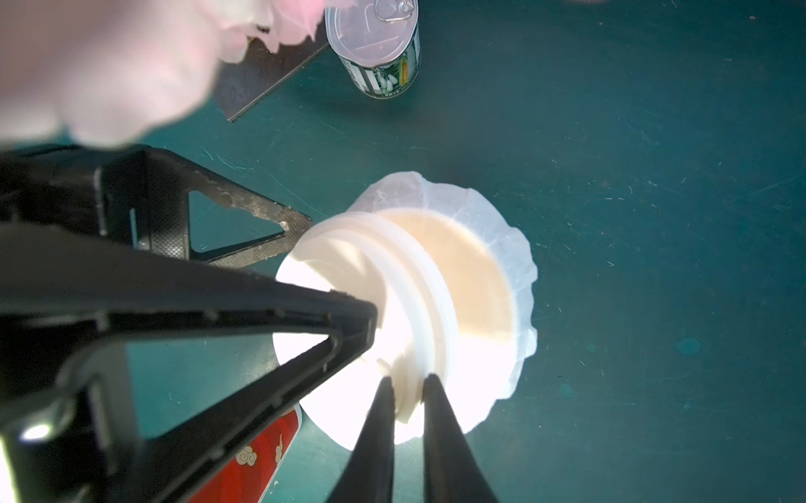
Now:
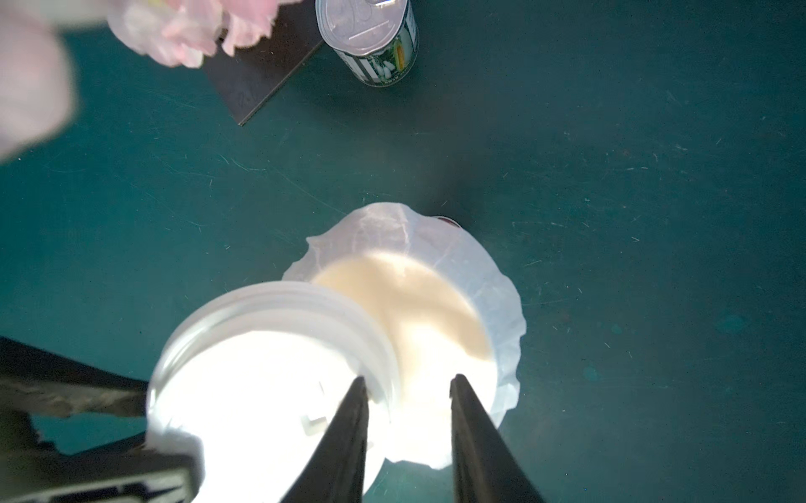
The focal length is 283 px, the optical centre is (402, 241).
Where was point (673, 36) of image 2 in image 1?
[648, 84]
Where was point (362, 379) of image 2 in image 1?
moved
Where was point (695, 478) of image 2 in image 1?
[655, 491]
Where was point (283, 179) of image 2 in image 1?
[272, 180]
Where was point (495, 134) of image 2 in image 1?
[488, 155]
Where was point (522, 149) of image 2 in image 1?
[513, 172]
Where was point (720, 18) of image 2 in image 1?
[687, 73]
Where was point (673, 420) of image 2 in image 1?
[638, 435]
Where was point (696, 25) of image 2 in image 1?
[667, 76]
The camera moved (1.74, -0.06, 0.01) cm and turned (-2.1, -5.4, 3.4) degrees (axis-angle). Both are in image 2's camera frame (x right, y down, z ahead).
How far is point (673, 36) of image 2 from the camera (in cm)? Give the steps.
Match in image 1: (648, 84)
Lens distortion: small, but non-square pixels can throw off triangulation
Depth ≈ 23.2 cm
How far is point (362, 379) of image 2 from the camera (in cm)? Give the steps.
Match in image 1: it moved, so can't triangulate
Depth ≈ 9.2 cm
